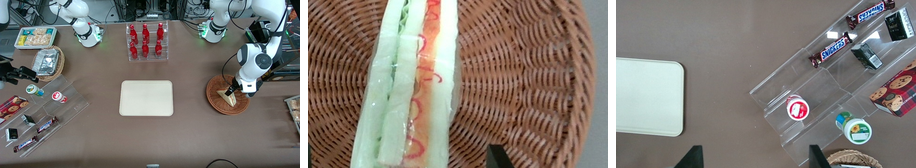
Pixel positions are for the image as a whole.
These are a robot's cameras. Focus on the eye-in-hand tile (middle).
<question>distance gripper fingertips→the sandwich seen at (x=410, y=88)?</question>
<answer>The gap from the gripper tips to the sandwich seen at (x=410, y=88) is around 3.3cm.</answer>
